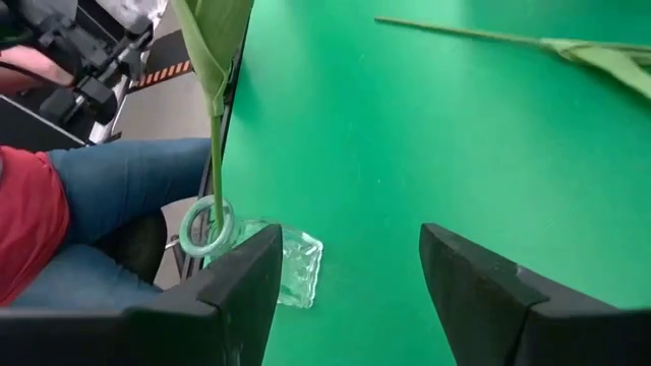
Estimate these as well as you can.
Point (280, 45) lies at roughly 431 millimetres from the camera.
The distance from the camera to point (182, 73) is 2081 millimetres.
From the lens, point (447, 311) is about 95 millimetres away.
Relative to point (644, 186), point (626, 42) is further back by 47 millimetres.
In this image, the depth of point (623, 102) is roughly 236 millimetres.
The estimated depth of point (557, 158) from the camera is 235 millimetres.
